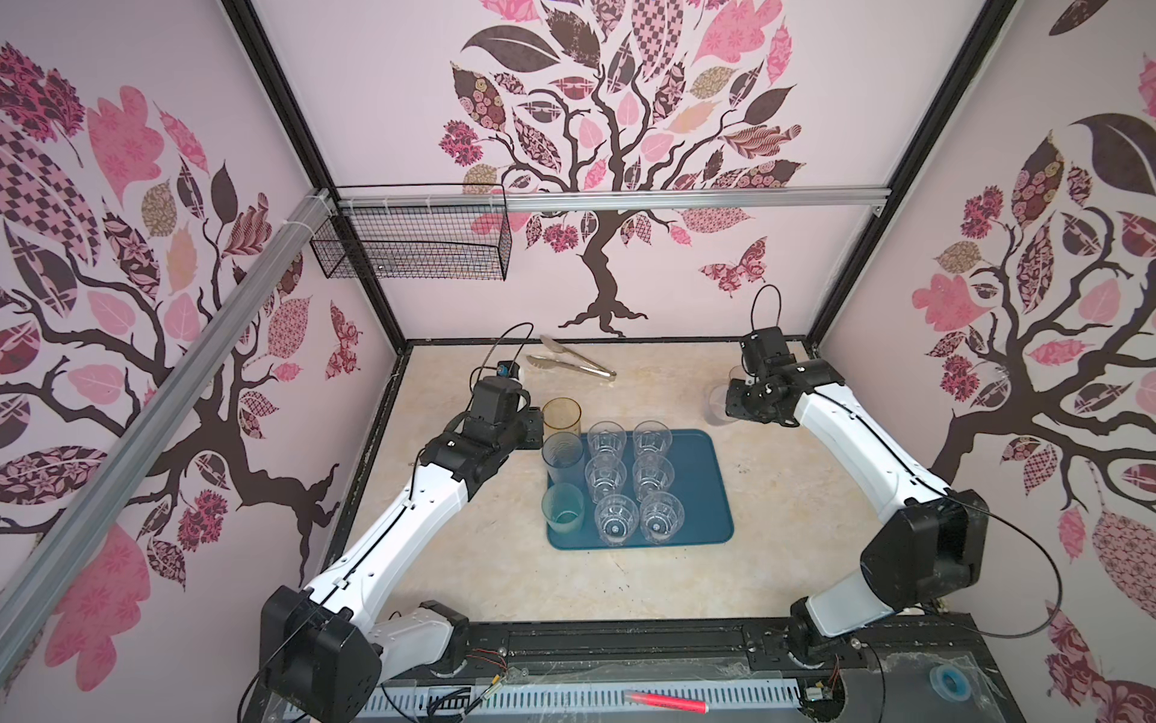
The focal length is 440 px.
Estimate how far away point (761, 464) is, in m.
0.996
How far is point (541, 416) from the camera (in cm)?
72.1
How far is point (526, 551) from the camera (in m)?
0.873
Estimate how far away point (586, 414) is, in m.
1.074
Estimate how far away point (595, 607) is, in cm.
80.7
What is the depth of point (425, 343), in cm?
126.0
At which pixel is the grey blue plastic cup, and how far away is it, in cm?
(562, 453), 92.1 cm
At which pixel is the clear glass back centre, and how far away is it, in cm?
(661, 515), 89.8 cm
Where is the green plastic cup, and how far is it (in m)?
(563, 503), 0.868 m
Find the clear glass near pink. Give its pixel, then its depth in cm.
(605, 438), 101.1 cm
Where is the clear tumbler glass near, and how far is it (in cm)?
(650, 473), 94.5 cm
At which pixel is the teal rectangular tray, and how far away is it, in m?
(651, 487), 0.940 m
